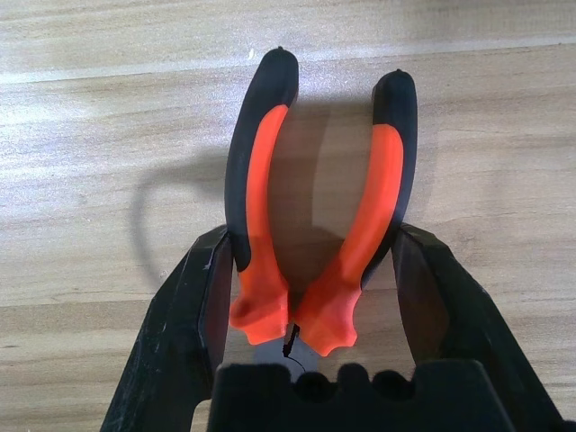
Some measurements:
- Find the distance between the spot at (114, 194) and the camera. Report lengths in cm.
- Approximately 11.7 centimetres
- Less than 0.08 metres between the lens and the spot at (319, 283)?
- No
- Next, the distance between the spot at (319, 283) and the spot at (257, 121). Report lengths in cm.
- Approximately 5.3 centimetres
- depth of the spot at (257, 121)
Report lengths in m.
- Approximately 0.098 metres
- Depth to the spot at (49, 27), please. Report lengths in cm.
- Approximately 10.9 centimetres
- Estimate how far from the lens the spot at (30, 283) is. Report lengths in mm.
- Approximately 125 millimetres
